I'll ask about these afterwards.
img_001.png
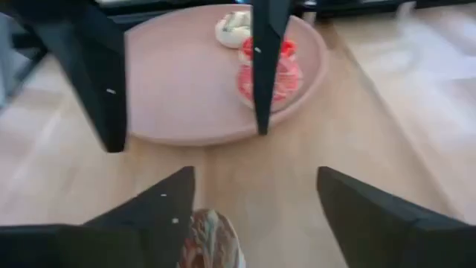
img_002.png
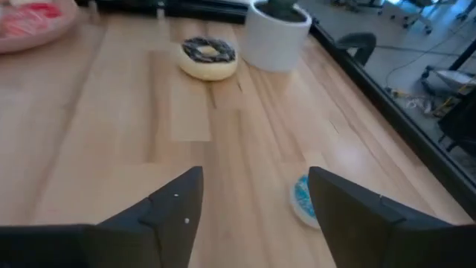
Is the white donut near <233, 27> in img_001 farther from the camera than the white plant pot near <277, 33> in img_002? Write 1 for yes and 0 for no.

0

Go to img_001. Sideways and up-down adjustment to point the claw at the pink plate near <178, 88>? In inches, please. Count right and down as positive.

-2.4, -0.8

